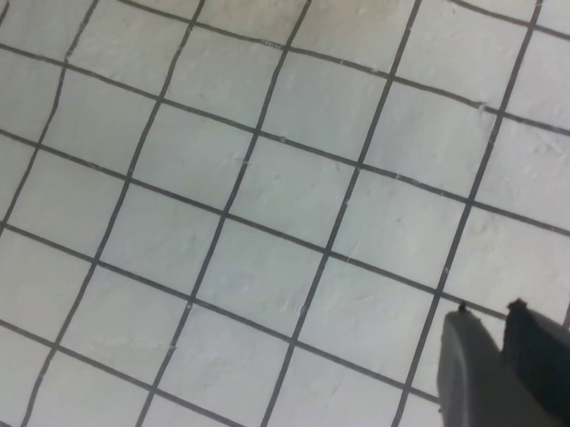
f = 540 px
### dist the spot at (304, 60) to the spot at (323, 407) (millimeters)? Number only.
149

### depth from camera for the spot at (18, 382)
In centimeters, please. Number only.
23.1

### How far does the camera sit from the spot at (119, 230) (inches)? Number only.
9.4

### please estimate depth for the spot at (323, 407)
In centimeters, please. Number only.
21.7

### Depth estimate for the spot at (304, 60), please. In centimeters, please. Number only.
24.1

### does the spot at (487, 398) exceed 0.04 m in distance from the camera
yes

